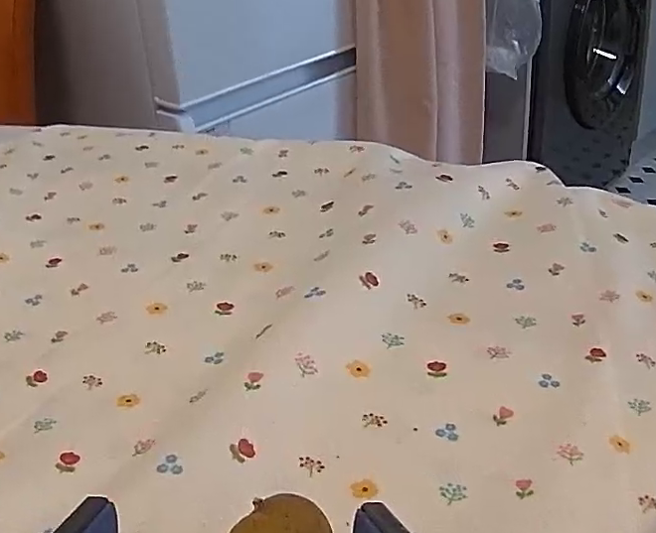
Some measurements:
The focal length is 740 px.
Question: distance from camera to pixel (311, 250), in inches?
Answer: 11.9 inches.

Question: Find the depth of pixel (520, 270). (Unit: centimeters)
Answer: 29.0 centimeters.

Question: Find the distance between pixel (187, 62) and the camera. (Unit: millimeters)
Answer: 863 millimeters.

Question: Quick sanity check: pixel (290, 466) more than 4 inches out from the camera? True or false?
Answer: True.

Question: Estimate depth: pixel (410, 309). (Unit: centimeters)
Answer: 26.8 centimeters.

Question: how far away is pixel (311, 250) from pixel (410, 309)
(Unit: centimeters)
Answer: 5.4 centimeters.

